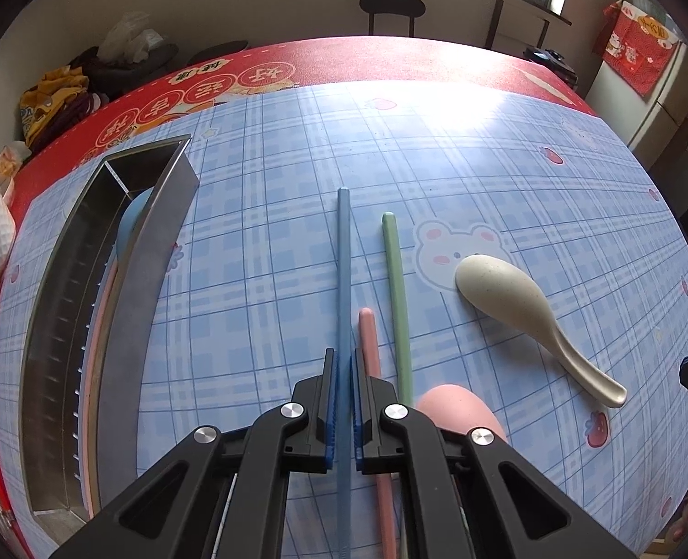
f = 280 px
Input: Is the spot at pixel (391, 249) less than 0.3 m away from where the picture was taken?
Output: Yes.
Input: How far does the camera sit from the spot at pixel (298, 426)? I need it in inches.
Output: It's roughly 2.9 in from the lens.
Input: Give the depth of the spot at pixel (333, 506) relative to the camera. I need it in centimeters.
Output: 9.9 cm, roughly.
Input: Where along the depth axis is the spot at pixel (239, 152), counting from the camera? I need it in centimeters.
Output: Somewhere near 19.5 cm.
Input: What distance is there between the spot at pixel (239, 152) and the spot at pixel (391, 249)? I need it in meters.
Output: Close to 0.143 m.
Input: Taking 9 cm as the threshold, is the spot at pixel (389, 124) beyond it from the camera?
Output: Yes.
